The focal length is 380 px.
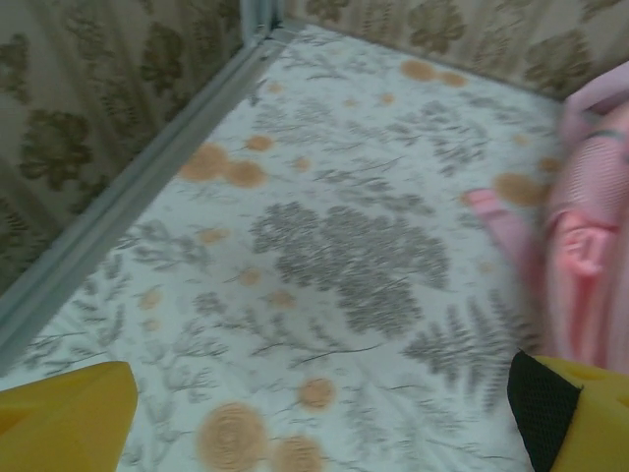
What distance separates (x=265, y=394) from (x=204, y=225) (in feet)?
0.447

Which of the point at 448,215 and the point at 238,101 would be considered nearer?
the point at 448,215

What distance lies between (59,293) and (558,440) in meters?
0.293

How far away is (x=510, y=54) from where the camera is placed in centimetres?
43.8

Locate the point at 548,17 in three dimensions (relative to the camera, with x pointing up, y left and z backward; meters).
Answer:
(0.229, -0.242, -0.396)

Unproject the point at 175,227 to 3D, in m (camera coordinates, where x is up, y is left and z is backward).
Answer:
(0.007, 0.111, -0.297)

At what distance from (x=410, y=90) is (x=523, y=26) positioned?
5.61 inches

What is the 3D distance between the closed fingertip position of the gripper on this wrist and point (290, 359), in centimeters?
16.4

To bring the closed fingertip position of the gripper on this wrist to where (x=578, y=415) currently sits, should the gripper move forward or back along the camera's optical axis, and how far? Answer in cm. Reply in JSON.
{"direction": "back", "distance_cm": 2.3}

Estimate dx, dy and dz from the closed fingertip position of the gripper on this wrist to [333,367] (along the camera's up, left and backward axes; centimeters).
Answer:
(-5.1, -0.8, -15.5)

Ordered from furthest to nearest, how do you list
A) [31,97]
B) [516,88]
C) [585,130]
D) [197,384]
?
[516,88]
[585,130]
[31,97]
[197,384]

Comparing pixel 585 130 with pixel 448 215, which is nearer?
pixel 448 215

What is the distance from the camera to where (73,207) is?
0.340 metres

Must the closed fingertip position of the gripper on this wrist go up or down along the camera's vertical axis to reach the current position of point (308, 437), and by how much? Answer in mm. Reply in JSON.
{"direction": "down", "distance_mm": 85}

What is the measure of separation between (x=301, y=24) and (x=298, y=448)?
481 millimetres

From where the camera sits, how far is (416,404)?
0.788 feet

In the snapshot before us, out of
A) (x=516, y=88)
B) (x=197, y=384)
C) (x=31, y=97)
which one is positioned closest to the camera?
(x=197, y=384)

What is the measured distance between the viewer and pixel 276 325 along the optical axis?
0.858 ft

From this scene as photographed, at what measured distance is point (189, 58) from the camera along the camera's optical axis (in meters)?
0.416

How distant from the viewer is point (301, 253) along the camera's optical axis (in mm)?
293

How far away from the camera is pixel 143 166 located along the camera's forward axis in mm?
345

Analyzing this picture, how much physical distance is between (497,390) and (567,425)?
0.650 feet

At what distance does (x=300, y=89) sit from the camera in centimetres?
39.9

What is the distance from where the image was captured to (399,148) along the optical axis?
0.362m

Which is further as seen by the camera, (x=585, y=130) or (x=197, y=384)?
(x=585, y=130)

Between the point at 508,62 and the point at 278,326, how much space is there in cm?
40.9

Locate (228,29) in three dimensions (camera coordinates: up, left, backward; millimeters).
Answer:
(255, 110, -466)
